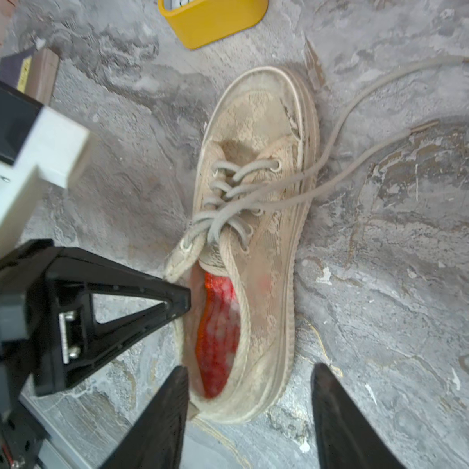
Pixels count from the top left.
How do I reposition the tool tip sideways and up or down so it's aimed at the shoe near x=234, y=253?
Answer: Left: 12mm; up: 7mm.
Depth reading at the shoelace near x=208, y=220?
Answer: Approximately 160mm.
The shoelace near x=208, y=220 sits on which side of the fingers, left or right?
Answer: Left.
How far in front of the end effector tip, along its axis, is the red-orange patterned insole?
Answer: Approximately 74mm.
Which side would I find the red-orange patterned insole on relative to my fingers, left or right?
Answer: Left.
